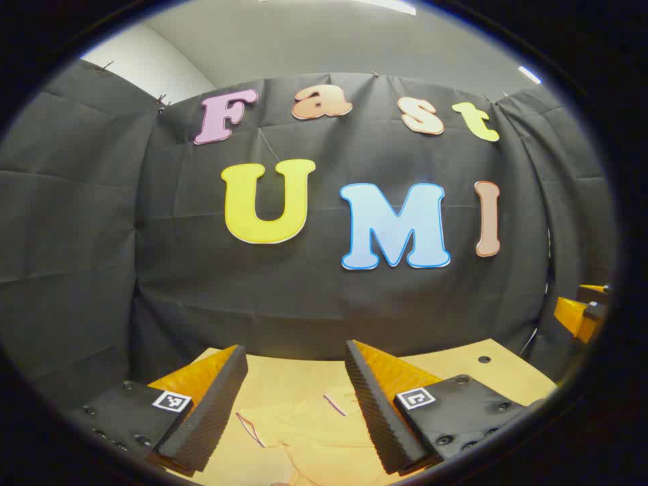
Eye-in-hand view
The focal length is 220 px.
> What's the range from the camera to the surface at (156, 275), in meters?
0.75
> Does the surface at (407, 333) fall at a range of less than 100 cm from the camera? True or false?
True
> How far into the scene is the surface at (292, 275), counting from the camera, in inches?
29
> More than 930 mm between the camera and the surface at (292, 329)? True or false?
False
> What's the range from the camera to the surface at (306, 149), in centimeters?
81
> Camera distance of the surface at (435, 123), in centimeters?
77
